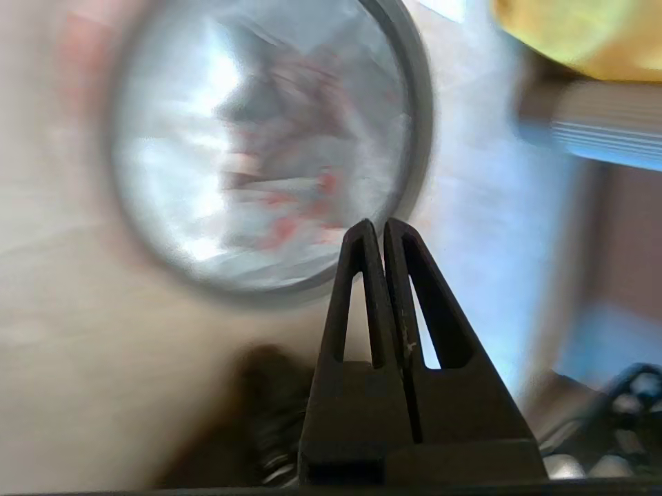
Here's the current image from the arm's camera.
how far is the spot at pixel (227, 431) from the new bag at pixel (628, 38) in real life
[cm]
I get 80.1 centimeters.
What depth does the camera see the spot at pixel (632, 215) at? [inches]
About 42.7 inches.
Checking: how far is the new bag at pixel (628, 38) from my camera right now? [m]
Maybe 0.625 meters.
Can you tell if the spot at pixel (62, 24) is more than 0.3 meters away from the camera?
yes
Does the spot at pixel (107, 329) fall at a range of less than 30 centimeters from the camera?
no
